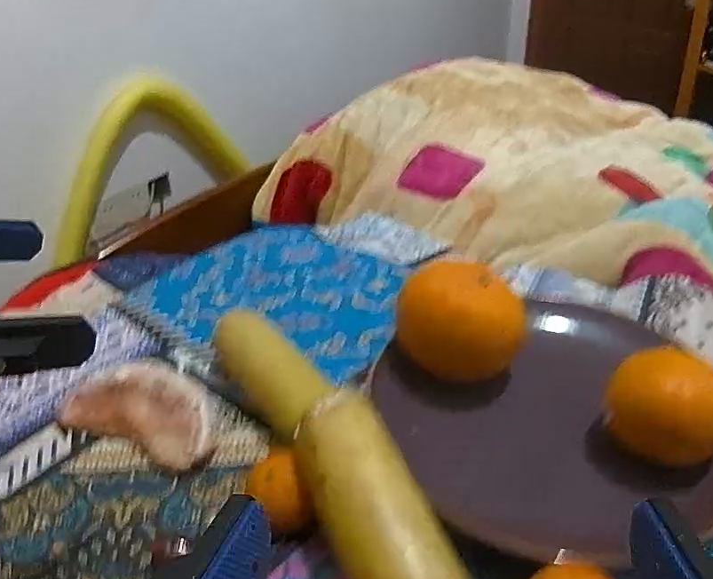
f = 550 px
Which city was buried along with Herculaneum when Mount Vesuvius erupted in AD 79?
Pompeii
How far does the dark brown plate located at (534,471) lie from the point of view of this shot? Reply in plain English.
Around 22.7 cm.
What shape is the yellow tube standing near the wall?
A curved arch
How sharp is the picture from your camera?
Somewhat soft and blurry
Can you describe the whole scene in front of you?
I'm looking at a bed with a patchwork cover and a bunched-up cream blanket with colourful patches. A dark plate with orange fruit sits on it, and a long yellow object and a peeled fruit segment lie nearby. A yellow curved tube stands by the pale wall behind.
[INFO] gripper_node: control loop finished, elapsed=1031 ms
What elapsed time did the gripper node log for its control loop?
The logged elapsed time was 1031 ms.
